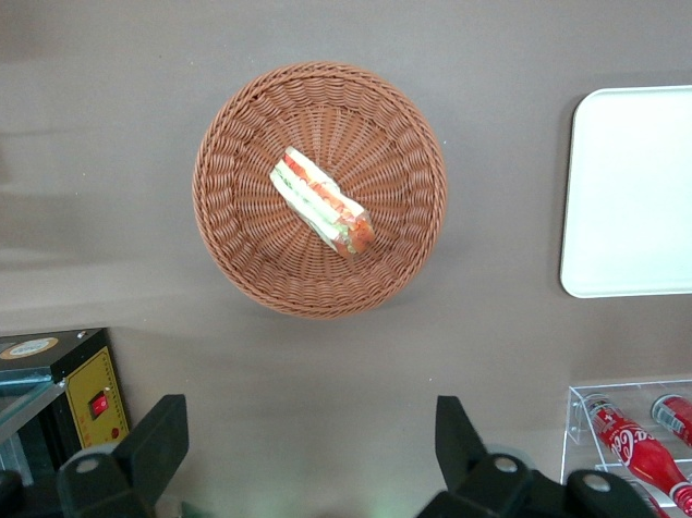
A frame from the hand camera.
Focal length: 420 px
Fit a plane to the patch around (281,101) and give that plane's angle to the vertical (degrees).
35

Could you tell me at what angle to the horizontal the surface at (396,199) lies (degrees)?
6

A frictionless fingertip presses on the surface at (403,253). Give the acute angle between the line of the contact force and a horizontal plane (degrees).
31

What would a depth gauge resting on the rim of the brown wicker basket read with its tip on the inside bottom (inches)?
2

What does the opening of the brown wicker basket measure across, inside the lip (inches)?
11

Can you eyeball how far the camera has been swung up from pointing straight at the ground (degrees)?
13

